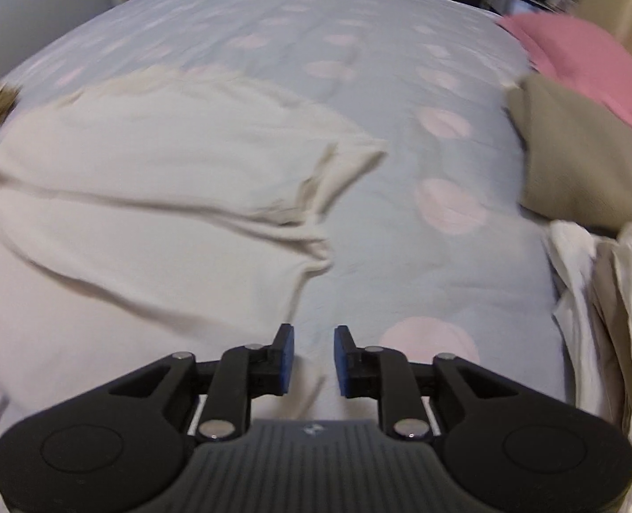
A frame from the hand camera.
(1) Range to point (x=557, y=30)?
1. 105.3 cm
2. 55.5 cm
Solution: 2.
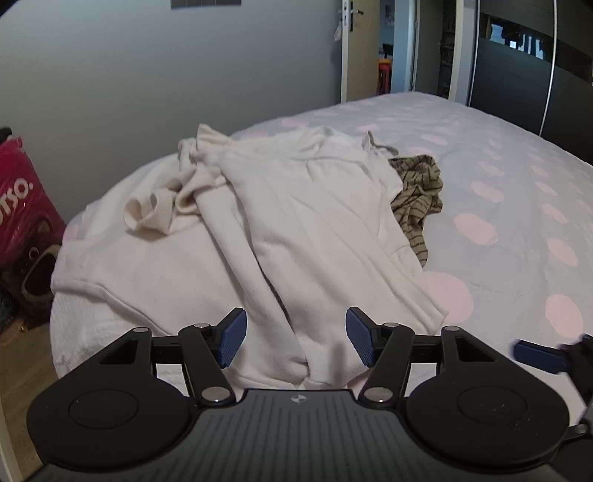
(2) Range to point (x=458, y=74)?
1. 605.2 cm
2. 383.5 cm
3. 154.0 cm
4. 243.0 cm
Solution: 3.
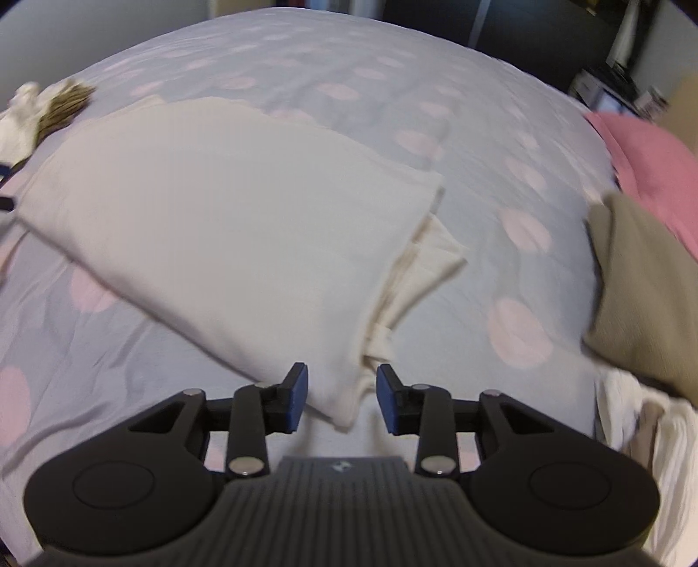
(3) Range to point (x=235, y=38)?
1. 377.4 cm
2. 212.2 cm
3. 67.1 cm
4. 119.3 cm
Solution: 3.
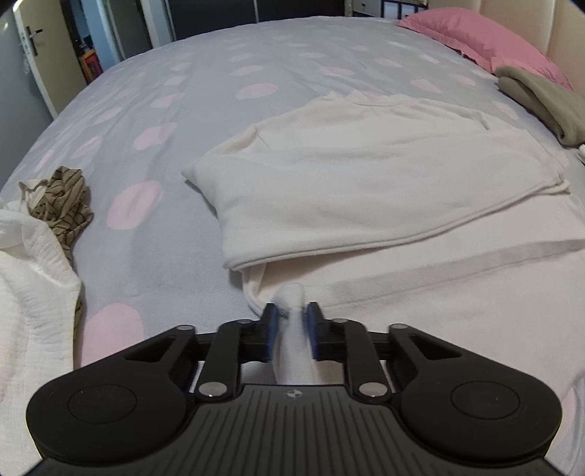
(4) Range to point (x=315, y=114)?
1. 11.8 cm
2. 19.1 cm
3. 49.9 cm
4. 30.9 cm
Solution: 4.
